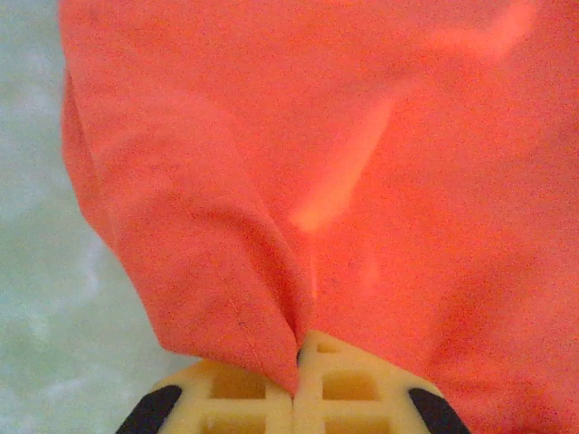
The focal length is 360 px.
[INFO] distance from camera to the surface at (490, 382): 6 in.
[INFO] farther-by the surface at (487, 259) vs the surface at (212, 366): 4 in.
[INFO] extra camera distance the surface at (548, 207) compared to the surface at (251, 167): 1 in.
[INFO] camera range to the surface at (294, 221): 6 in.
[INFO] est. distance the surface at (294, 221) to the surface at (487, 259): 4 in.
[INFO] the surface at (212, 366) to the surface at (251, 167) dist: 4 in.
